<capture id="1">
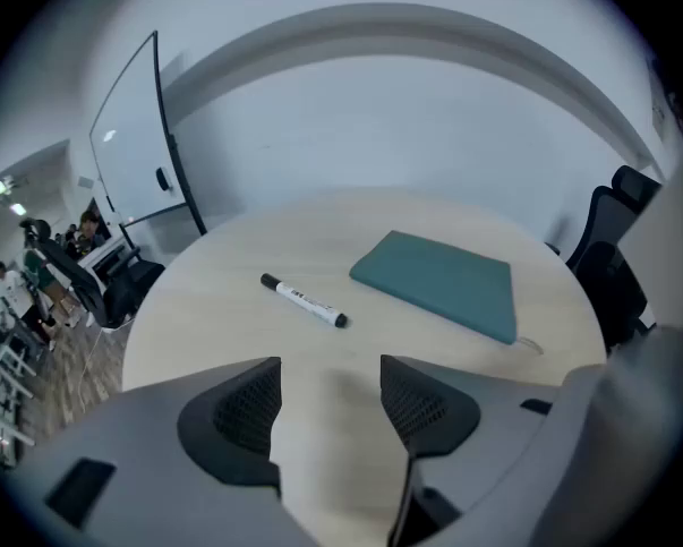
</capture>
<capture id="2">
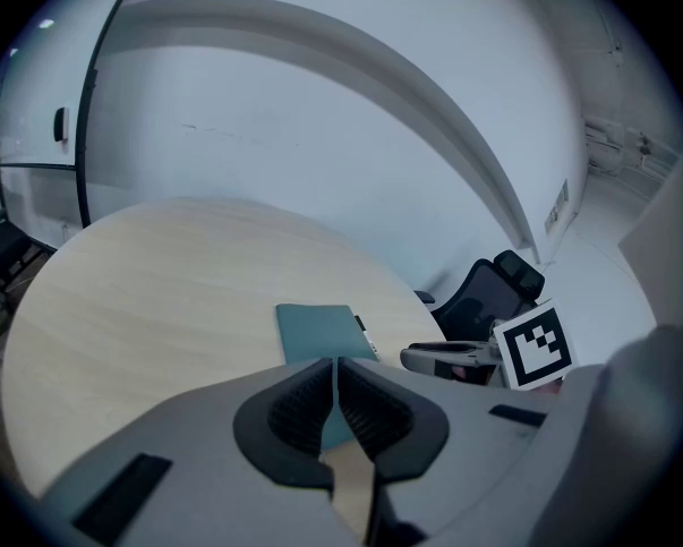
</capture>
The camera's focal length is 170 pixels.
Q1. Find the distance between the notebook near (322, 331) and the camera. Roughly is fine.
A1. Around 30 cm.

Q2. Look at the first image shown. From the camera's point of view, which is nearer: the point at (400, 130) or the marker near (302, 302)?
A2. The marker near (302, 302) is nearer.

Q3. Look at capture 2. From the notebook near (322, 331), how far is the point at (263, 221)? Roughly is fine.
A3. Around 46 cm, point to point.

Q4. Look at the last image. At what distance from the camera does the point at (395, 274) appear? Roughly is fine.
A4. Close to 69 cm.

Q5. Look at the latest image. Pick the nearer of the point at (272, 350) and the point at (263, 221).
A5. That would be the point at (272, 350).

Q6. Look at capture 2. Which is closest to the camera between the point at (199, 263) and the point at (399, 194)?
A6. Should be the point at (199, 263).

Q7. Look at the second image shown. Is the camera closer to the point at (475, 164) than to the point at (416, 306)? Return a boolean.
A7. false

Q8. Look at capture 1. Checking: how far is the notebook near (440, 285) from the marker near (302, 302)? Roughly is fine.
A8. ~16 cm

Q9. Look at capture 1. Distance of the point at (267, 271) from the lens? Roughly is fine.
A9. Estimated at 24 cm.

